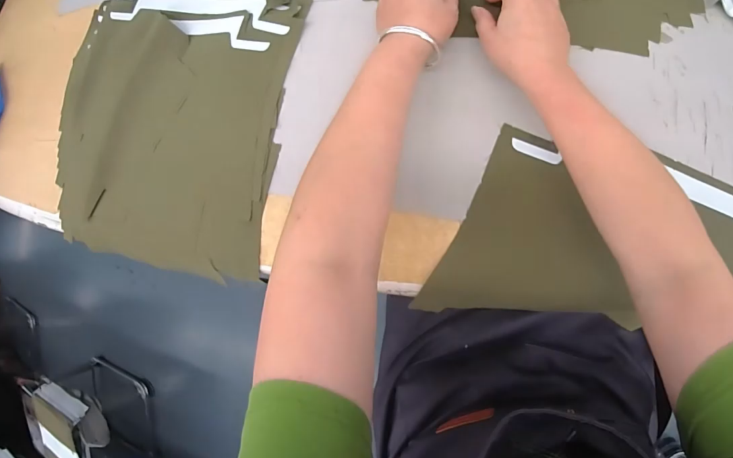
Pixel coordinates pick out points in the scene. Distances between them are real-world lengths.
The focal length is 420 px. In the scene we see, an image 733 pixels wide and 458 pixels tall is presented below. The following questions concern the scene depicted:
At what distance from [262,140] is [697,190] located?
0.445 m

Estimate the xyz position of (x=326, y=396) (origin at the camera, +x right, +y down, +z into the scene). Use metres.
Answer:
(-0.025, 0.090, 0.212)

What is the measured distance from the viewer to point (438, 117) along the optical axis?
385 mm

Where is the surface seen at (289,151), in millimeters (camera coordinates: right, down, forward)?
(-81, -77, 422)

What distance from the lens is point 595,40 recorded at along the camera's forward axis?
0.347m

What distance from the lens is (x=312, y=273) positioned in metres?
0.251

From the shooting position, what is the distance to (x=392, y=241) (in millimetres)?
391

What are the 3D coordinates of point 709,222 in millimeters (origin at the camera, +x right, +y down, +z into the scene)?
(324, 6, 300)

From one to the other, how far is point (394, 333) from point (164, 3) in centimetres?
53.9

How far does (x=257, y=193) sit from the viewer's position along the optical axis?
1.391 ft

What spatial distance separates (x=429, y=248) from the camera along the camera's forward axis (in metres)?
0.381

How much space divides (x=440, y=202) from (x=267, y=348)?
212mm

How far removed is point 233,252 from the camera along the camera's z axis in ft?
1.408

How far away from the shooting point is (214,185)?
434 mm

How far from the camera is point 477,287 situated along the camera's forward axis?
379 millimetres
